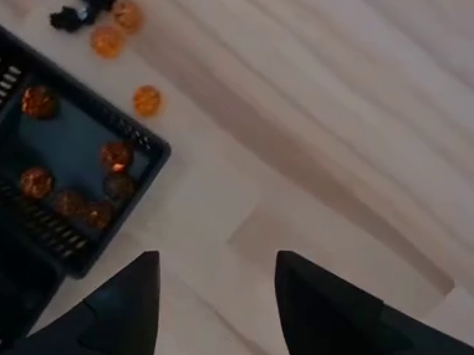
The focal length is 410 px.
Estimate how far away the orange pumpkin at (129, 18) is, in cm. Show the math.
Physical size ≈ 2.7 cm
Endpoints: (120, 0), (136, 32)
Size in pixels = sqrt((136 - 120)^2 + (32 - 0)^2) = 36 px
Distance = focal length * physical size / size in pixels = 410 * 2.7 / 36 = 30.8 cm
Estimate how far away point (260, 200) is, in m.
0.313
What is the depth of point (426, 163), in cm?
30.2
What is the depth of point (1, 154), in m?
0.329
